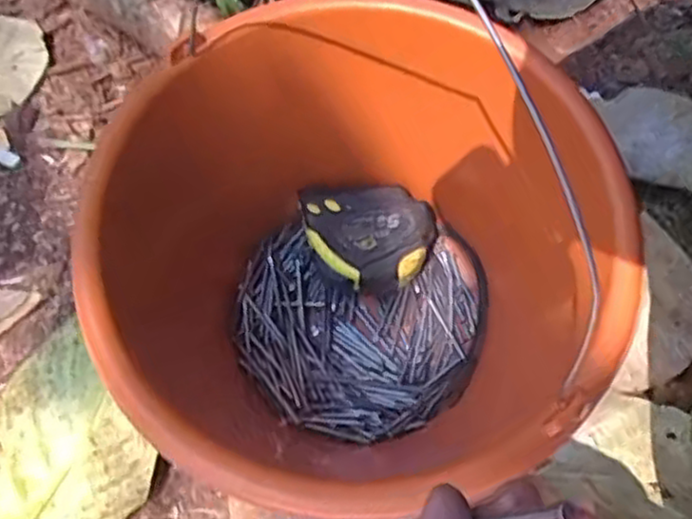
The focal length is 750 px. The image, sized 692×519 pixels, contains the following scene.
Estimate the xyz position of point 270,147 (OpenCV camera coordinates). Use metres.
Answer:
(-0.044, -0.065, 0.438)

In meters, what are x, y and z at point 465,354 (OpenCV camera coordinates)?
(0.074, 0.058, 0.469)

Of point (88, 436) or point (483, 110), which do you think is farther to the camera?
point (88, 436)

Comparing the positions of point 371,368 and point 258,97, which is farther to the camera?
point 371,368

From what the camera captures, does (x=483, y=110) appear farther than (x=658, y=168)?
No

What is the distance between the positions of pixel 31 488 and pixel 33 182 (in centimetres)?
21.1

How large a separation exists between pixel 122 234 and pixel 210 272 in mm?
64

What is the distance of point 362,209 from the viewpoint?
465 millimetres

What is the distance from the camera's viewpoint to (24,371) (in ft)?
1.569

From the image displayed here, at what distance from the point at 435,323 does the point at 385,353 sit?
3.7 cm

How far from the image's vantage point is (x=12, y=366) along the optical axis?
1.613 feet

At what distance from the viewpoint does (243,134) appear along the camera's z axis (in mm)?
425

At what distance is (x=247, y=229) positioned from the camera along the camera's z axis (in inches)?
18.52

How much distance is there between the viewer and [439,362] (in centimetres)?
46.6

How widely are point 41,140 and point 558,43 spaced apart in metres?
0.417

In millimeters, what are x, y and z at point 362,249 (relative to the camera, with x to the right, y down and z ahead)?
(10, -6, 457)

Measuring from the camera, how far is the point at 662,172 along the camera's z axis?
52.1cm

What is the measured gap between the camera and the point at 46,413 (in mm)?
470

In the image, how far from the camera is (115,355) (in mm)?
315

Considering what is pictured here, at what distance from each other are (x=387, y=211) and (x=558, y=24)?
0.287 metres

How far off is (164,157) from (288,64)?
3.34 inches

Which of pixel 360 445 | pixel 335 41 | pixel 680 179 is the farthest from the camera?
pixel 680 179

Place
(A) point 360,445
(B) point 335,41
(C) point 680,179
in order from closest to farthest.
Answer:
(B) point 335,41 → (A) point 360,445 → (C) point 680,179
